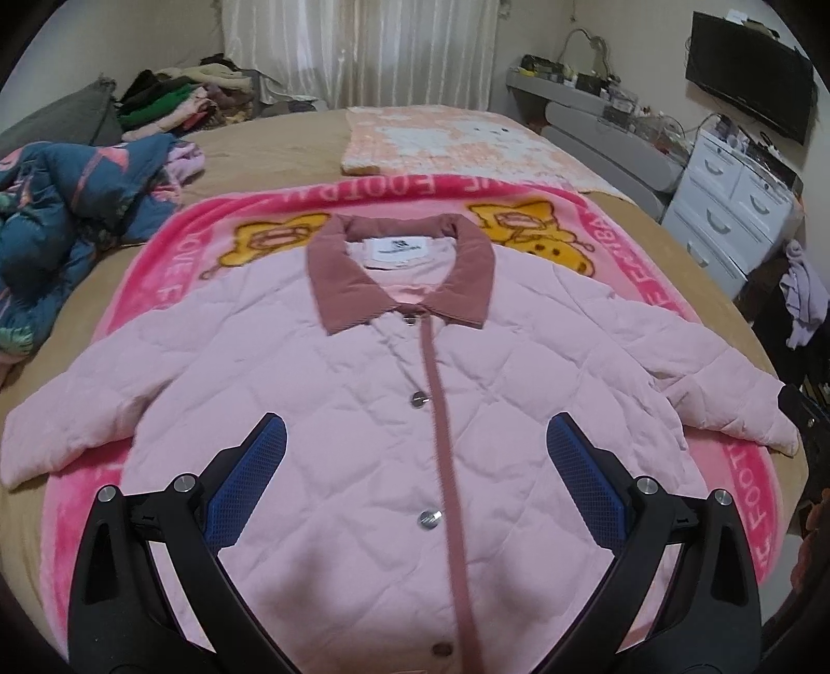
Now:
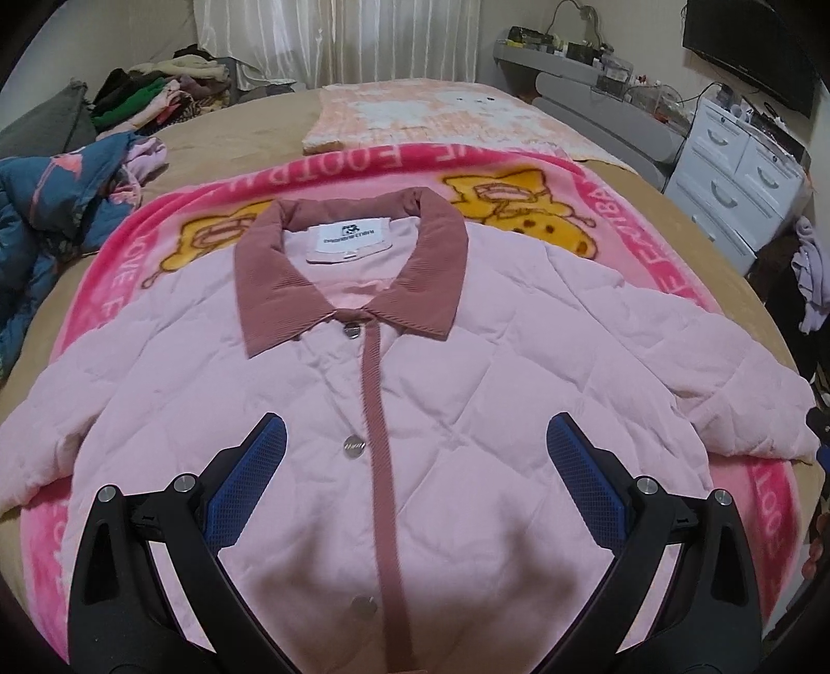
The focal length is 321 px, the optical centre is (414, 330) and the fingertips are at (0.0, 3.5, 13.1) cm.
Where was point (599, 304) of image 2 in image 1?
[595, 309]
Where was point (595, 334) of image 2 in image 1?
[590, 330]
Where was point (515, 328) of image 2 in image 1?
[531, 323]
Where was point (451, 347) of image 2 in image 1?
[486, 334]
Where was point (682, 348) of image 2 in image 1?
[660, 343]
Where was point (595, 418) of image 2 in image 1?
[590, 387]
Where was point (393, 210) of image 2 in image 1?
[433, 231]
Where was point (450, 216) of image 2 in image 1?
[480, 238]
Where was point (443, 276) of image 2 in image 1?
[478, 283]
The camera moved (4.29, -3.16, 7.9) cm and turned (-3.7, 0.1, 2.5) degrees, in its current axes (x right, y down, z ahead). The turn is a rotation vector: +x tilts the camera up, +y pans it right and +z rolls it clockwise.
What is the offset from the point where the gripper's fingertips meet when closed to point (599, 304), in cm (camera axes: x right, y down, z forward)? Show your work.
In image 1: (595, 309)
Lens distortion: significant, but it mostly cancels in the depth
With the camera's turn undone = (595, 309) rotated by (3.7, -0.1, -2.5) degrees = (594, 280)
Disparity in y = 280 - 304 = -24 px
Pixels from centre = 280 - 330 = -50 px
Depth = (focal length * move down - pixels from centre * move ahead) / disparity = (321 * (-3.16) - (-50) * 7.9) / (-24) = (-1014.36 - (-395)) / (-24) = -619.36 / (-24) = 25.8 cm
Right of the camera ≈ 16.9 cm
Down from the camera ≈ -2.4 cm
From the fingertips = (right, down, depth) - fingertips = (16.9, -2.4, 25.8) - (0.0, 3.5, 13.1) = (16.9, -5.9, 12.7) cm
If I closed now, would that point be between the fingertips? no
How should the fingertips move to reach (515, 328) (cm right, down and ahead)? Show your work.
In image 1: (531, 323)
Lens distortion: small
With the camera's turn undone = (531, 323) rotated by (3.7, -0.1, -2.5) degrees = (530, 297)
Disparity in y = 297 - 328 = -31 px
Pixels from centre = 297 - 330 = -33 px
Depth = (focal length * move down - pixels from centre * move ahead) / disparity = (321 * (-3.16) - (-33) * 7.9) / (-31) = (-1014.36 - (-260.7)) / (-31) = -753.66 / (-31) = 24.3 cm
Right of the camera ≈ 7.9 cm
Down from the camera ≈ -0.1 cm
From the fingertips = (right, down, depth) - fingertips = (7.9, -0.1, 24.3) - (0.0, 3.5, 13.1) = (7.9, -3.6, 11.2) cm
If I closed now, would that point be between the fingertips? no
